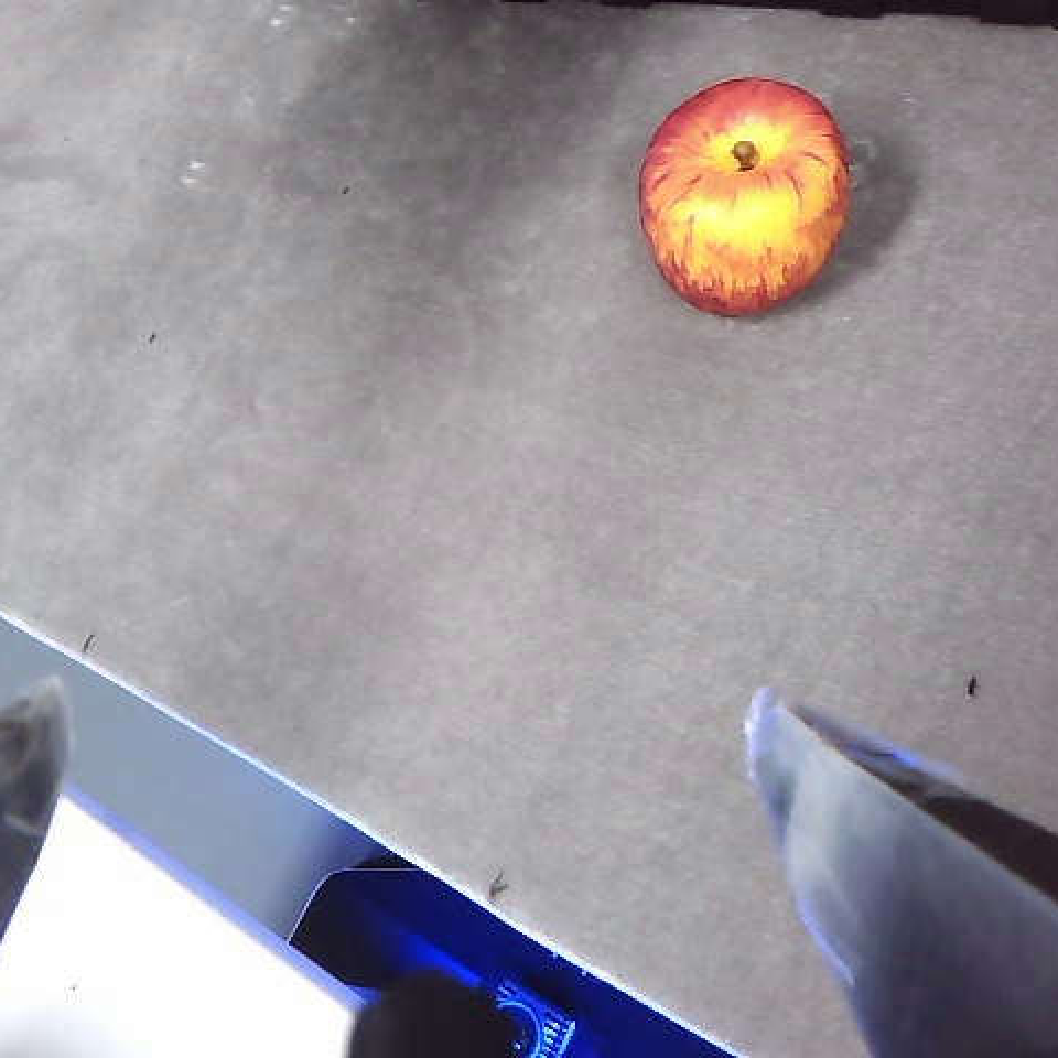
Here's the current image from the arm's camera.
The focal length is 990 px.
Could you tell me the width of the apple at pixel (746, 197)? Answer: approx. 6.9 cm
